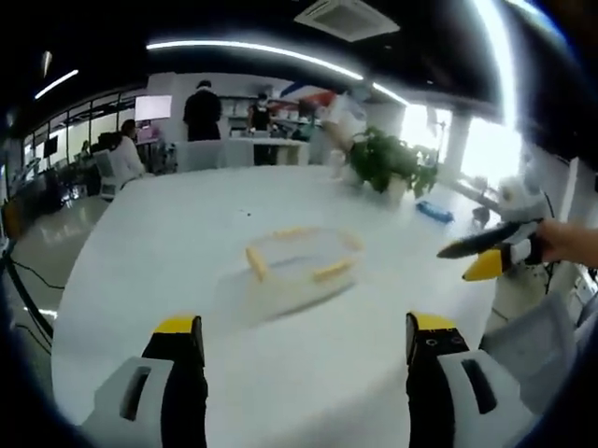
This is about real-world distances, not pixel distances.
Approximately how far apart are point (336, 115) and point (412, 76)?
3.53 m

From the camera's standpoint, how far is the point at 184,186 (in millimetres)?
692

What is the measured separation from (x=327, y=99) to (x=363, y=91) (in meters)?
4.18

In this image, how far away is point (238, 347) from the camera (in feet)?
0.66

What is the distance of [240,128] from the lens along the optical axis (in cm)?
434.8

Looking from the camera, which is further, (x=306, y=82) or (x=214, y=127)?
(x=306, y=82)

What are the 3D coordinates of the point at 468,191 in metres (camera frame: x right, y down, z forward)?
(3.273, -0.641, 2.928)

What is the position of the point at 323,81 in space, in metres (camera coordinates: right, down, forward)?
(0.492, -3.746, 4.232)

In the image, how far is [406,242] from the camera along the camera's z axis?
492 millimetres

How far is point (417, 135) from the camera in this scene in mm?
4141

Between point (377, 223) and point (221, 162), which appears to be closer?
point (377, 223)

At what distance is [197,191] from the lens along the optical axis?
0.64m

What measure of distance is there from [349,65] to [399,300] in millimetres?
4620

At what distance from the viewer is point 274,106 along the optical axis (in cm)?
443.3

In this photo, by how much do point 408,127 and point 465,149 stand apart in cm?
170.9

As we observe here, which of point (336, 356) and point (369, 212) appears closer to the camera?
point (336, 356)

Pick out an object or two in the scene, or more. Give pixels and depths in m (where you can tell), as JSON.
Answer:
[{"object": "potted plant", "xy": [388, 161], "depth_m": 0.682}, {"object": "clear plastic food container", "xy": [297, 266]}, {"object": "white tabletop", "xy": [168, 243], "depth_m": 0.358}]

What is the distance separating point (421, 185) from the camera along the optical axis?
744 millimetres
